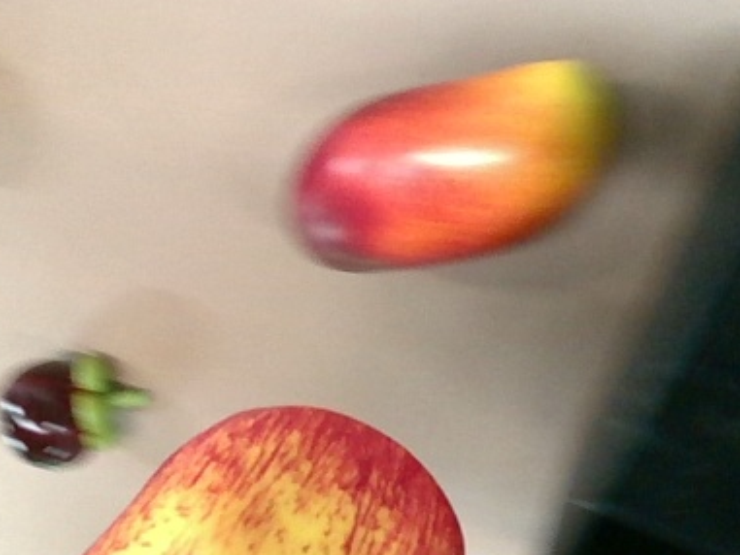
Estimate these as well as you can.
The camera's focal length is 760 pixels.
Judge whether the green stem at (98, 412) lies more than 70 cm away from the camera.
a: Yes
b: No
b
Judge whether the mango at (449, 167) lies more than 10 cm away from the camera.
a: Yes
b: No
a
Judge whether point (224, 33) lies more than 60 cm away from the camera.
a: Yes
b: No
b
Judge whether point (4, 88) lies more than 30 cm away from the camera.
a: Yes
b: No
a
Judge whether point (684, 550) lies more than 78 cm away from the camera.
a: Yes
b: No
b
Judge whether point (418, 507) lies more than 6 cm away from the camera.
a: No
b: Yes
b
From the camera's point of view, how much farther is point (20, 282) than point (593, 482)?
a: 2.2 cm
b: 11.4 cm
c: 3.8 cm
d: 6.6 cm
d
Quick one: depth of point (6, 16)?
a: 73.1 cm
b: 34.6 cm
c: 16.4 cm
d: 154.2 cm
b
